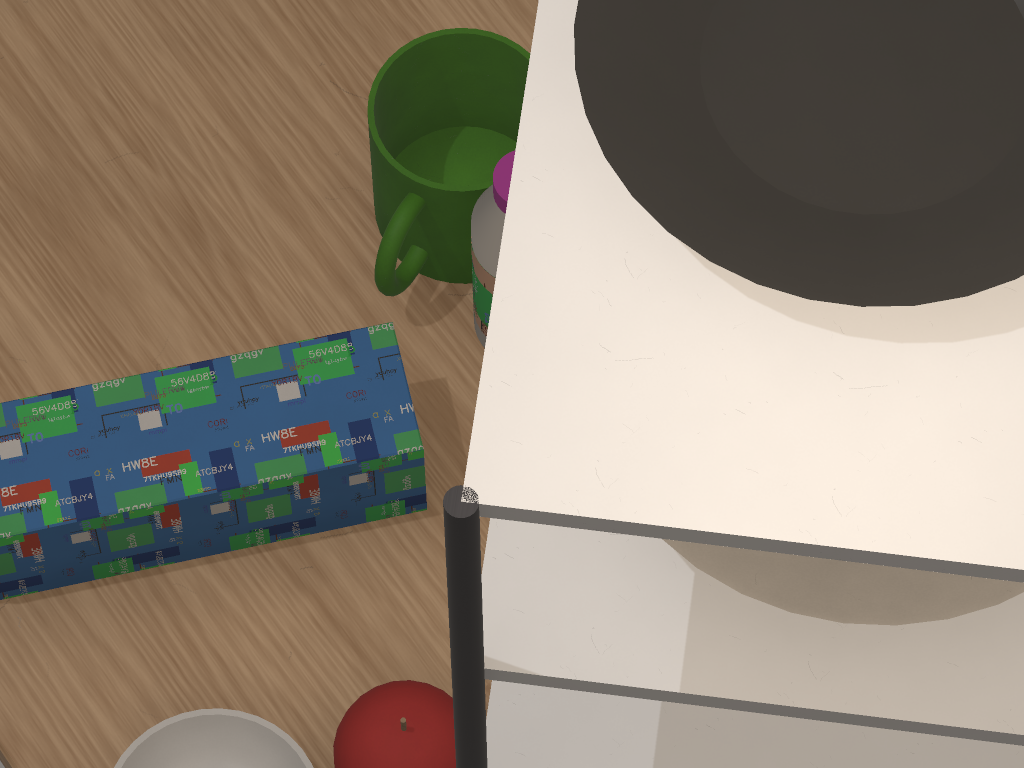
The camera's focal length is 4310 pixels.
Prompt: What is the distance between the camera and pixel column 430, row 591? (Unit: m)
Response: Approx. 2.02m

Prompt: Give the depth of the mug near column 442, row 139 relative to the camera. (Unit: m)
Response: Approx. 2.12m

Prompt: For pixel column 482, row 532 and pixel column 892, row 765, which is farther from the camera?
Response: Pixel column 482, row 532

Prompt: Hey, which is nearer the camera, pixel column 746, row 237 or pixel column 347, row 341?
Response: Pixel column 746, row 237

